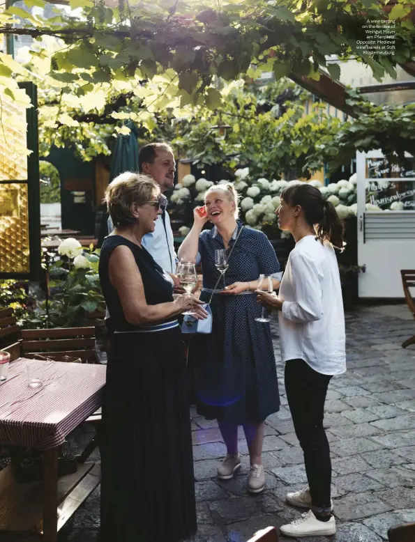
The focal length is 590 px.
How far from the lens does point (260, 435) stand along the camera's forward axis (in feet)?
12.2

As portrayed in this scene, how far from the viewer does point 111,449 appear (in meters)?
2.86

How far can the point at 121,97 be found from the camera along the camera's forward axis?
1031 cm

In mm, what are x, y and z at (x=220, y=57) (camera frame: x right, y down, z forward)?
(69, -1118, 3105)

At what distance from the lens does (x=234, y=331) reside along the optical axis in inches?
145

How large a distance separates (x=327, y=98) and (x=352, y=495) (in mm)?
5212

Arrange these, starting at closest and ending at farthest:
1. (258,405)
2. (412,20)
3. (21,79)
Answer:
(258,405) → (412,20) → (21,79)

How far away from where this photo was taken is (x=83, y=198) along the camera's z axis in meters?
20.0

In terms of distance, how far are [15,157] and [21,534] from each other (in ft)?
11.2

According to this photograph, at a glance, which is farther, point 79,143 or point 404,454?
point 79,143

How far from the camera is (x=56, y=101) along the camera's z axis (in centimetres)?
864

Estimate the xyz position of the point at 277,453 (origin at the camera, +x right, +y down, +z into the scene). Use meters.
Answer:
(0.51, 1.32, 4.28)

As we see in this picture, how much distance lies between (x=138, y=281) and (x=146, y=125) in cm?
336

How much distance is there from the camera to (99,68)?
294 centimetres

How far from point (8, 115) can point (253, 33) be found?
2.76 m

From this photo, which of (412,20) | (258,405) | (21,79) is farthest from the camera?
(21,79)

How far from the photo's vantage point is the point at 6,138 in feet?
17.0

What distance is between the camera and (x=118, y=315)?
278 centimetres

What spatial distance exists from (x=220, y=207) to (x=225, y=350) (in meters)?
0.89

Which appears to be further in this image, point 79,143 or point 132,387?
point 79,143

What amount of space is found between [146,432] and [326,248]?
4.27 feet

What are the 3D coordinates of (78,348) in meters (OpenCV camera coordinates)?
(-1.08, 0.65, 4.98)

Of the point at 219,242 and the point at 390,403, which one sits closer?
the point at 219,242
